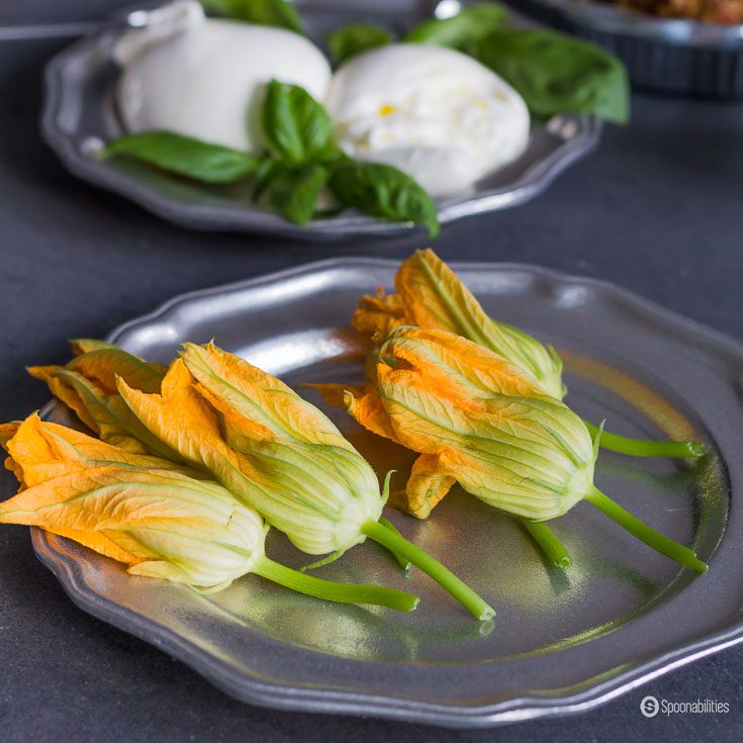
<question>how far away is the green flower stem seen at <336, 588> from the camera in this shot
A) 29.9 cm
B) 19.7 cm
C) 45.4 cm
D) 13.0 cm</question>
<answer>C</answer>
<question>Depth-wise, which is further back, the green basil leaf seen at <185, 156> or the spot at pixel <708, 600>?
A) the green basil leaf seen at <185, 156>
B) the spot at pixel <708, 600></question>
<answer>A</answer>
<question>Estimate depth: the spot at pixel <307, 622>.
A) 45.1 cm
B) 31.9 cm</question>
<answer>A</answer>
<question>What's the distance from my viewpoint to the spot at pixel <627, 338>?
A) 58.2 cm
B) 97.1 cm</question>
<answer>A</answer>
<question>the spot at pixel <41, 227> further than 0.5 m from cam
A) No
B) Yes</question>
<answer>B</answer>
